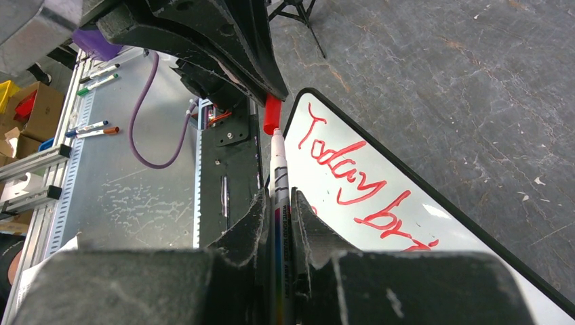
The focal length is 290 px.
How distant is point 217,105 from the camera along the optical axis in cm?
53.8

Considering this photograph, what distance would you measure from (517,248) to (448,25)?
340 mm

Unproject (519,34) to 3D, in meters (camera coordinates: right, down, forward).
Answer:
(0.329, -0.181, 0.409)

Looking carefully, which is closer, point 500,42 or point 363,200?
point 363,200

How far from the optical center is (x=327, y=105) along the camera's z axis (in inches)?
11.57

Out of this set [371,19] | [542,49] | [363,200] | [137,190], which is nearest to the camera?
[363,200]

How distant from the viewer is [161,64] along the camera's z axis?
28.10 inches

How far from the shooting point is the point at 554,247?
311 millimetres

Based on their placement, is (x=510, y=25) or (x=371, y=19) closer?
(x=510, y=25)

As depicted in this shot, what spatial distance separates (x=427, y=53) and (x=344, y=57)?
0.133m

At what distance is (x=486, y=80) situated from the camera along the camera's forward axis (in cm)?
40.3

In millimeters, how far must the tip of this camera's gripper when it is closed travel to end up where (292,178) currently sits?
209

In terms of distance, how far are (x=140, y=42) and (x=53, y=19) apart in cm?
6.6

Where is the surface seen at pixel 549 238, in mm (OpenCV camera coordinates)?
(286, 82, 315)

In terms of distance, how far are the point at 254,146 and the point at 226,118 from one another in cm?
8.8

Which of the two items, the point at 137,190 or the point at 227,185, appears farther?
the point at 137,190

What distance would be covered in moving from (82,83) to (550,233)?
1.050m

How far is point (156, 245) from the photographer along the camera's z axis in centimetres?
51.2

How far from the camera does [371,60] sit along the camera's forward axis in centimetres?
48.7

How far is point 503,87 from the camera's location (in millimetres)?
391

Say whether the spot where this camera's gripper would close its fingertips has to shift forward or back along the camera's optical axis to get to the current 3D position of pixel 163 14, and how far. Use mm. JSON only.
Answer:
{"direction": "back", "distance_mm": 24}

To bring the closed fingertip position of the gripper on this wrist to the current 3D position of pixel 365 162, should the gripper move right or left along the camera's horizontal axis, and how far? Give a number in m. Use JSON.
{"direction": "right", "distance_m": 0.075}

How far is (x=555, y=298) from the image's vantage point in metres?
0.178

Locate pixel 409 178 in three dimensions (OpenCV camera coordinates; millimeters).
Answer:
(101, 12, 239)

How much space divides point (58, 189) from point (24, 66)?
2.399 feet

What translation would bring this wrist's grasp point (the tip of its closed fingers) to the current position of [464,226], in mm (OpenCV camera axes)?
(131, 29, 62)

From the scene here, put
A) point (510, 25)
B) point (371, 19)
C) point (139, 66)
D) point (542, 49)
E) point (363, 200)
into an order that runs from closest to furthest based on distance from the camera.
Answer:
point (363, 200)
point (542, 49)
point (510, 25)
point (371, 19)
point (139, 66)
